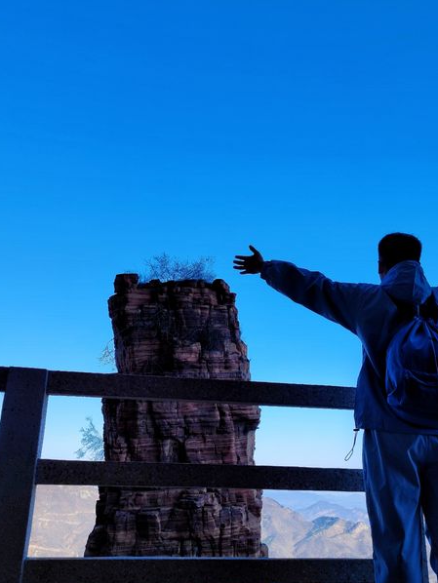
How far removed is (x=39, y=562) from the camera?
2.64 metres

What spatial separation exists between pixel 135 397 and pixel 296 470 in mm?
929

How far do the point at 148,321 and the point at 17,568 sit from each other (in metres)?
25.2

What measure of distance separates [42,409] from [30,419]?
70 mm

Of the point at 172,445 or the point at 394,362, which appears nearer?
the point at 394,362

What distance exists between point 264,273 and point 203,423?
23667 millimetres

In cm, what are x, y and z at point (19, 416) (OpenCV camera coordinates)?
(-96, 60, 281)

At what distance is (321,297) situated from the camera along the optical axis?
2869 millimetres

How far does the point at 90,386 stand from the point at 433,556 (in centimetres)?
178

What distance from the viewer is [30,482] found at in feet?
8.98

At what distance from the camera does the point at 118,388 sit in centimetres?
294

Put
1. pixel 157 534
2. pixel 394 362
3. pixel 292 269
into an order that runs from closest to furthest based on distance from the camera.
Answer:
pixel 394 362 → pixel 292 269 → pixel 157 534

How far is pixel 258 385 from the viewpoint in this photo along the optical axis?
3076 millimetres

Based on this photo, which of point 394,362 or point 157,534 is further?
point 157,534

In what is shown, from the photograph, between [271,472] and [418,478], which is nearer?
[418,478]

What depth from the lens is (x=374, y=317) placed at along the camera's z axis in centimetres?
270

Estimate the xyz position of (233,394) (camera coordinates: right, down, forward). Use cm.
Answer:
(8, 54, 303)

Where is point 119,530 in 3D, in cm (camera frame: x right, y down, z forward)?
(-404, 978, 2369)

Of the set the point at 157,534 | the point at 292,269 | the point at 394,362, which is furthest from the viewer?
the point at 157,534

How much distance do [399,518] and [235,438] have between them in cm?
2457

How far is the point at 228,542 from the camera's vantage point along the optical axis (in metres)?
24.5

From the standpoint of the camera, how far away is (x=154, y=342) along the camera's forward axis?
27207mm

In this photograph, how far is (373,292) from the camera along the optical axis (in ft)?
9.01
